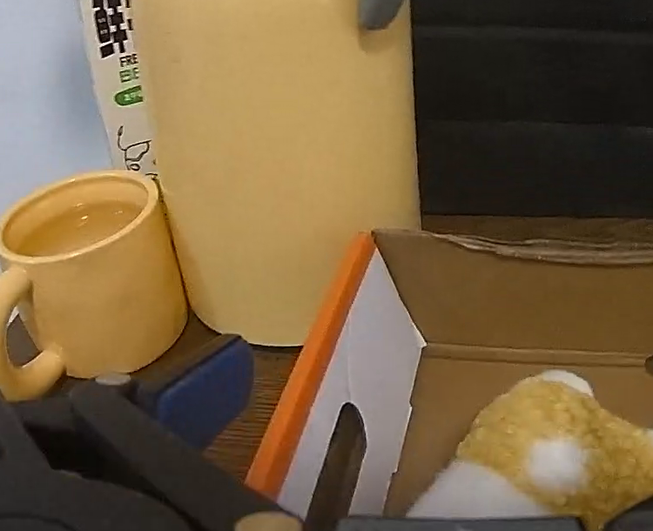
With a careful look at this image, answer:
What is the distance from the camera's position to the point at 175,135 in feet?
0.976

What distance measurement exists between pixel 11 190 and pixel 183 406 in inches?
26.51

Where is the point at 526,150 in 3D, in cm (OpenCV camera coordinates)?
(13.0, -7.5, 40.7)

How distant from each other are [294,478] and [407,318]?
12.8cm

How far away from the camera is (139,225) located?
31.2 centimetres

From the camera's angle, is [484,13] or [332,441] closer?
[332,441]

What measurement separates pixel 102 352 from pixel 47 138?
40.0cm

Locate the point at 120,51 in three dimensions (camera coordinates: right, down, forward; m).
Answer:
(-0.128, -0.123, 0.366)

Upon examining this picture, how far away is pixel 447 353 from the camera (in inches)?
12.34

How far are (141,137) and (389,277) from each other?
0.193 m

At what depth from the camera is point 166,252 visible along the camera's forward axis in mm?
335

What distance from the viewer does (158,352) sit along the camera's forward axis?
34.2 centimetres

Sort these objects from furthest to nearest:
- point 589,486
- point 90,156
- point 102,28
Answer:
point 90,156 > point 102,28 > point 589,486

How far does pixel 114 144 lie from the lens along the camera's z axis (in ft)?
1.298

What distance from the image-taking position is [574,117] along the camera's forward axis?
0.388 metres

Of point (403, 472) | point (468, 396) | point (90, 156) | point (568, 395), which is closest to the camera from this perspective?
point (568, 395)

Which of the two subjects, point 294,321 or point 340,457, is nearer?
point 340,457

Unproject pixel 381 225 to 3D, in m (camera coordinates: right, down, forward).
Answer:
(0.027, -0.019, 0.315)

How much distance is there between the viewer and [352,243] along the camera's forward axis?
28.2 cm

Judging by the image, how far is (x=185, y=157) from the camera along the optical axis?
0.300 m

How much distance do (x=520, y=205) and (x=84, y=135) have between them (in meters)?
0.436

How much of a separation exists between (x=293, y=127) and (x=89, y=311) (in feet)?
0.450

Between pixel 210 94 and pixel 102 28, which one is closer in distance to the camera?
pixel 210 94
